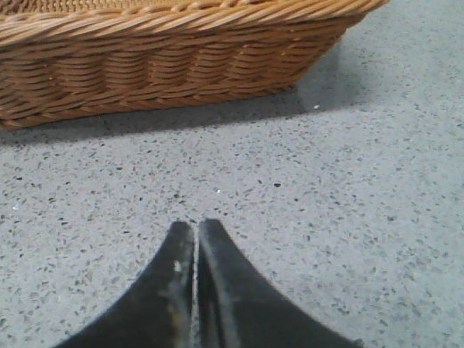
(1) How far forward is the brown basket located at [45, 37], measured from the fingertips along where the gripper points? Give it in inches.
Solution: 3.2 inches
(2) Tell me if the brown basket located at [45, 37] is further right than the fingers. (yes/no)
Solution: no
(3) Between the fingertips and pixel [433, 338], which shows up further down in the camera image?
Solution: pixel [433, 338]
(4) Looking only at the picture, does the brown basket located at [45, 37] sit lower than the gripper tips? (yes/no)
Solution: no
